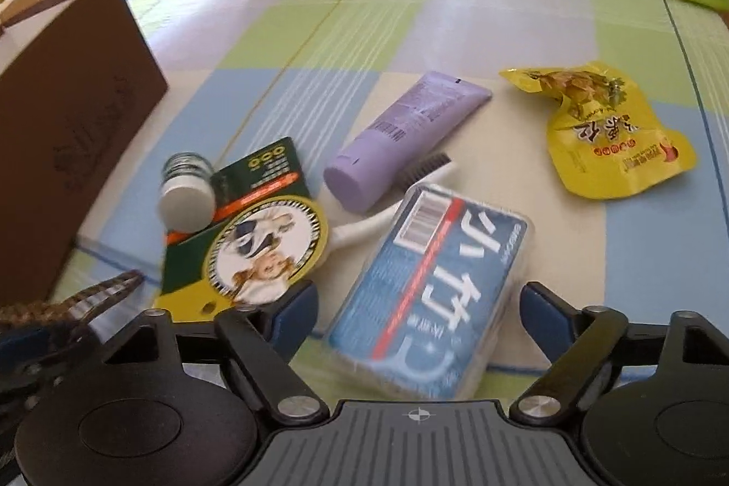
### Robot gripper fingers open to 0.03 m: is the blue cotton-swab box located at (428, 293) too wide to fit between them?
Yes.

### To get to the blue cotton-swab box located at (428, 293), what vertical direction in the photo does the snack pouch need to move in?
Down.

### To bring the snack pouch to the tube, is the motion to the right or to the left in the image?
Left.

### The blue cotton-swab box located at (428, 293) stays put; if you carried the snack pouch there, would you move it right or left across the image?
Left.

